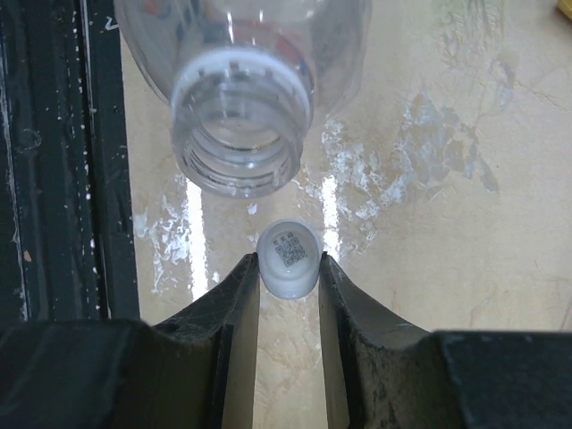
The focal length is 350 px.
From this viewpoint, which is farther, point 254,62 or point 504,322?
point 504,322

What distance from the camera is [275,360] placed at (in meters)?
0.328

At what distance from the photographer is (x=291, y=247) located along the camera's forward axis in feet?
0.495

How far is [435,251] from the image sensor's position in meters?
0.329

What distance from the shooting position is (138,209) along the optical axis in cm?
31.4

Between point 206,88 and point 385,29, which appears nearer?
point 206,88

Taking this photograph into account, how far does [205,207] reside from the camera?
31.6 centimetres

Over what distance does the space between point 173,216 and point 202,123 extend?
261mm

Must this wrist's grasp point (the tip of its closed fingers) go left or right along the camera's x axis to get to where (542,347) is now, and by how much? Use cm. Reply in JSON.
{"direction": "right", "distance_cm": 2.5}

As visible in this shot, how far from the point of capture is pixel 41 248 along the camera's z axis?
0.305 metres

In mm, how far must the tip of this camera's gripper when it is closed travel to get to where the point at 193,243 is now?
191

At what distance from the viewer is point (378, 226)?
0.325 m

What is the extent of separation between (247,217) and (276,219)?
0.088 ft

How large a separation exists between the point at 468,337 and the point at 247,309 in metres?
0.070

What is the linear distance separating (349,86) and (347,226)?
127 mm

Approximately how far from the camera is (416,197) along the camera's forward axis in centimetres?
32.5

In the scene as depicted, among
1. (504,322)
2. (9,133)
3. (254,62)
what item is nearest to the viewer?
(254,62)

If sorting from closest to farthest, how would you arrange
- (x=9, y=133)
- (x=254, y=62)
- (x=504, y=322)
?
(x=254, y=62), (x=9, y=133), (x=504, y=322)

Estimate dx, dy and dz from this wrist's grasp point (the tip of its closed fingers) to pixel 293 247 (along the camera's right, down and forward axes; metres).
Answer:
(0.002, -0.006, 0.002)

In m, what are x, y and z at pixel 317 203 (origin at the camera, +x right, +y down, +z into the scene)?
(0.022, -0.015, 0.321)

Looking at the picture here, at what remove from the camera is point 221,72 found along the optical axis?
0.068 meters

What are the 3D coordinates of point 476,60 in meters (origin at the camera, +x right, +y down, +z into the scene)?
(0.169, -0.147, 0.320)

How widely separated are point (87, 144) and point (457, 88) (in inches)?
13.25

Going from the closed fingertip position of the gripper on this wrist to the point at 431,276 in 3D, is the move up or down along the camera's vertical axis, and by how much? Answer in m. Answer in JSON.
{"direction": "down", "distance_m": 0.036}

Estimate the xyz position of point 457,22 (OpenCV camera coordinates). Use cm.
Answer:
(14.9, -18.0, 31.7)

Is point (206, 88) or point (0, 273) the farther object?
point (0, 273)

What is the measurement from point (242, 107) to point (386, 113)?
277 millimetres
